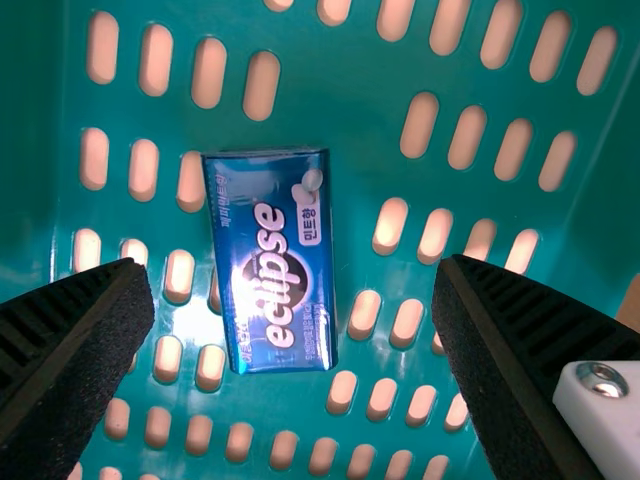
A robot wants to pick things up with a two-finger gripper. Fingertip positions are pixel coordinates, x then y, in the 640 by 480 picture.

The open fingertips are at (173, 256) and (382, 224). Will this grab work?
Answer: Yes

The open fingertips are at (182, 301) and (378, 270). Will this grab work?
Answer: Yes

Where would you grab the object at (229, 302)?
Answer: [[195, 260], [362, 250]]

